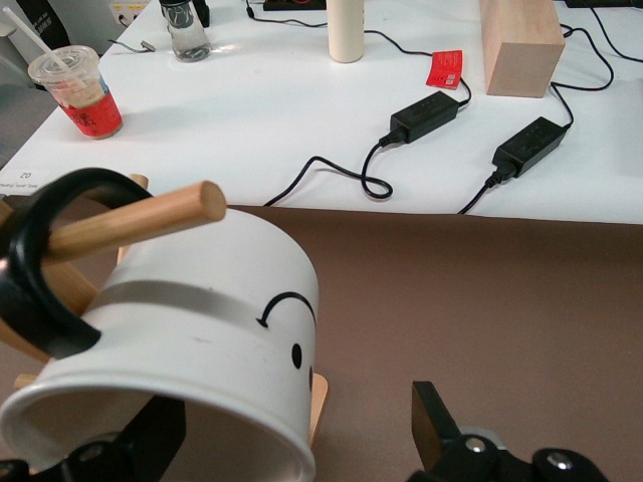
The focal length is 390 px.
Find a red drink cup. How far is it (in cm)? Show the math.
Pixel: (86, 95)
Opposite edges: (62, 108), (100, 72)
Size in the image = sqrt((100 - 62)^2 + (108 - 72)^2) = 52 px
Real size ≈ 8.1 cm
Depth = focal length * real size / size in the image = 390 * 8.1 / 52 = 60.8 cm
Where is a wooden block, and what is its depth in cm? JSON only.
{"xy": [519, 45], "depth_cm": 60.4}
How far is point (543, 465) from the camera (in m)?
0.10
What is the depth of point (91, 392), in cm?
13.2
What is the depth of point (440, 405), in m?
0.13
